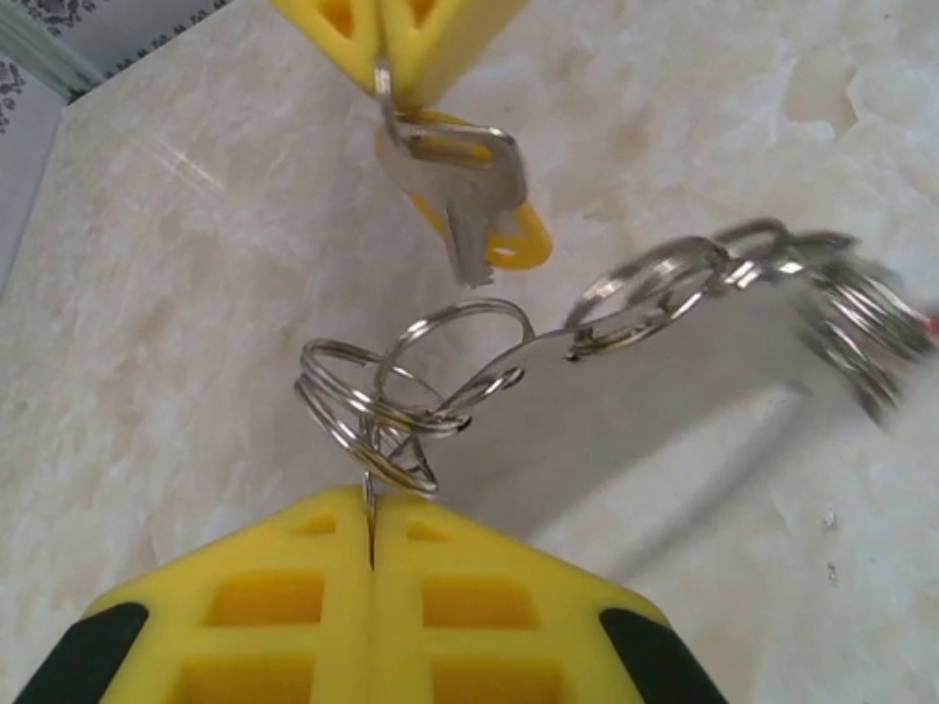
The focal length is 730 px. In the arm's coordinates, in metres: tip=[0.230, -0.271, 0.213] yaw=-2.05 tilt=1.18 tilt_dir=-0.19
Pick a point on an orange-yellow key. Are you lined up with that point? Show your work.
Orange-yellow key: at (478, 202)
Going straight down, the gripper lands at: (731, 688)
Gap right in the image ≈ 0.016 m (measured parallel to the ground, though from here the point appears left of the landing spot)
Gap up in the image ≈ 0.054 m
Image right, in the arm's axes = (cos(yaw), sin(yaw)) = (cos(-2.05), sin(-2.05)) = (-0.461, -0.887)
Image up, in the arm's axes = (-sin(yaw), cos(yaw)) = (0.887, -0.461)
Move = gap right × image right + gap up × image up = 0.016 × (-0.461, -0.887) + 0.054 × (0.887, -0.461) = (0.041, -0.039) m
Goal = tip + move = (0.230, -0.271) + (0.041, -0.039) = (0.271, -0.310) m
Length of the move = √(0.041² + (-0.039)²) = 0.057 m
Lined up (within 0.02 m)? 0.057 ≥ 0.02, so no
